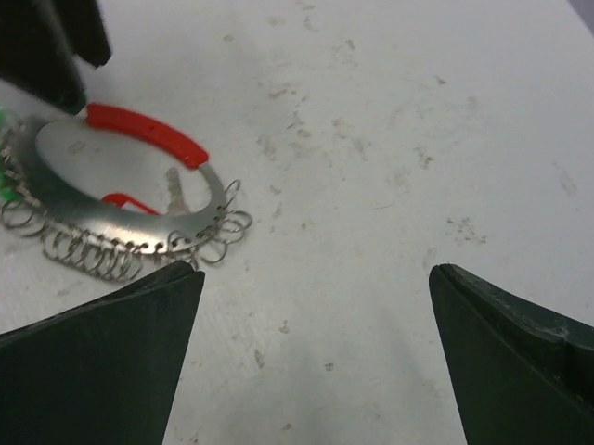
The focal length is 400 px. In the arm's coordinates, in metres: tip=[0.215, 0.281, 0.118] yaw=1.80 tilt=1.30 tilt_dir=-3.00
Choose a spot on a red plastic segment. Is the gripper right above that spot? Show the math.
Red plastic segment: at (118, 120)
Where the gripper would land: (260, 321)
Offset right in the image ≈ -0.103 m
Offset up in the image ≈ 0.124 m
Image right, in the arm's axes = (cos(yaw), sin(yaw)) = (cos(1.80), sin(1.80)) = (-0.227, 0.974)
Image up, in the arm's axes = (-sin(yaw), cos(yaw)) = (-0.974, -0.227)
Move = offset right × image right + offset up × image up = -0.103 × (-0.227, 0.974) + 0.124 × (-0.974, -0.227) = (-0.097, -0.128) m
Target = tip + move = (0.215, 0.281) + (-0.097, -0.128) = (0.118, 0.153) m
Length of the move = √((-0.097)² + (-0.128)²) = 0.161 m
Lined up (within 0.02 m)? 0.161 ≥ 0.02, so no
